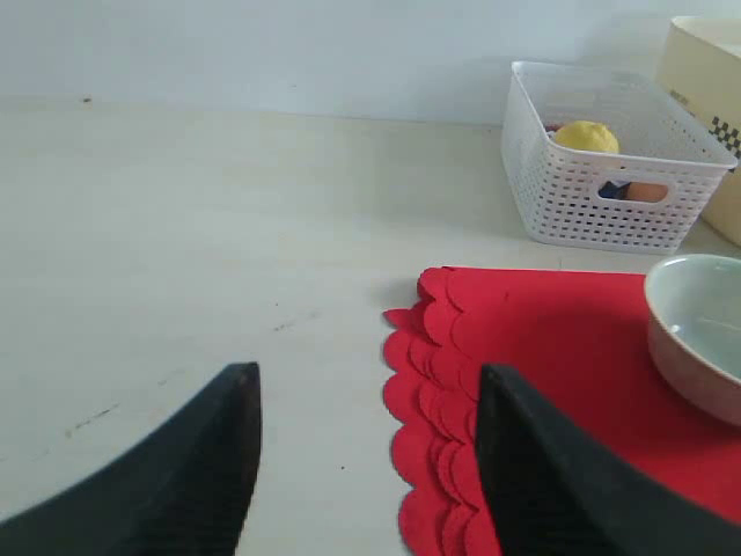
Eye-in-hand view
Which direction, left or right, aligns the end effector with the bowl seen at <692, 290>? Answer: Right
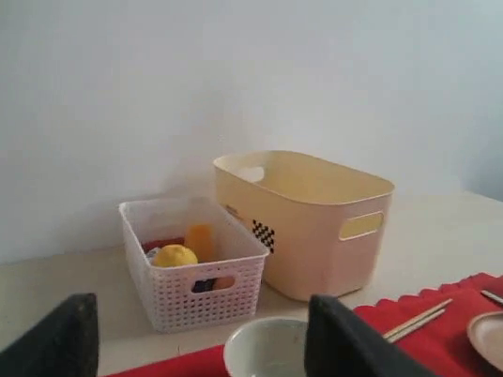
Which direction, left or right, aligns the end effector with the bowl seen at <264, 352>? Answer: Right
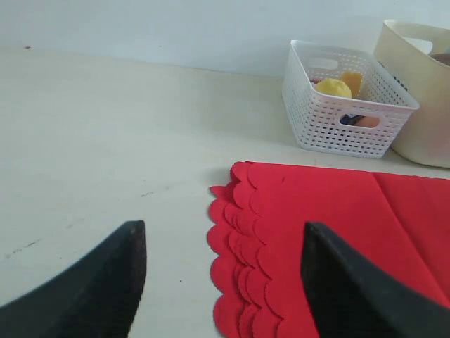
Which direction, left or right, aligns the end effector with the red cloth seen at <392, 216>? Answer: Right
